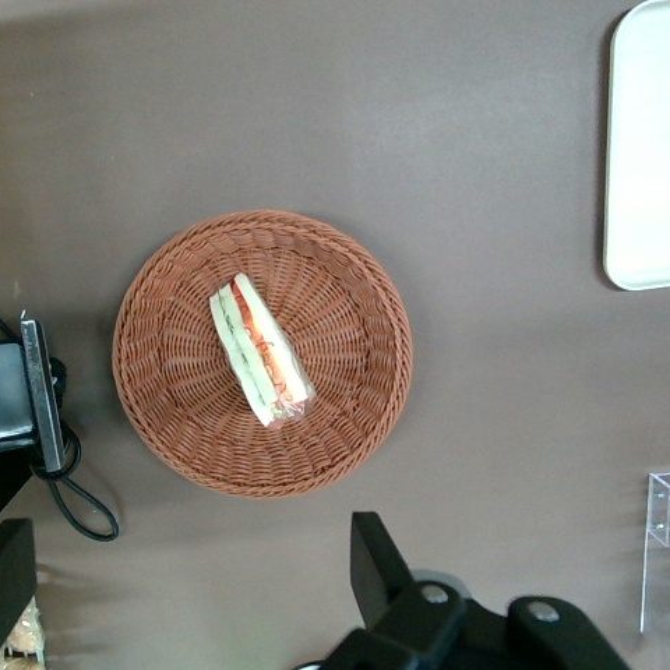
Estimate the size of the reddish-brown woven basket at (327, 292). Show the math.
Physical size ≈ 29.0 cm
Opposite edges: (113, 353), (411, 353)
Apparent size = 411 − 113 = 298 px
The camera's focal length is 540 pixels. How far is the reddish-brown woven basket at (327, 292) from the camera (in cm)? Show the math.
Depth = focal length × physical size / apparent size = 540 × 29.0 / 298 = 52.6 cm
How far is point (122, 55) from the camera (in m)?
0.511
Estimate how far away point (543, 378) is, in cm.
58.6
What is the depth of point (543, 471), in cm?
61.5
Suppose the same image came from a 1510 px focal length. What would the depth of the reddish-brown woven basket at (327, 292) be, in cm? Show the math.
Depth = focal length × physical size / apparent size = 1510 × 29.0 / 298 = 146.9 cm
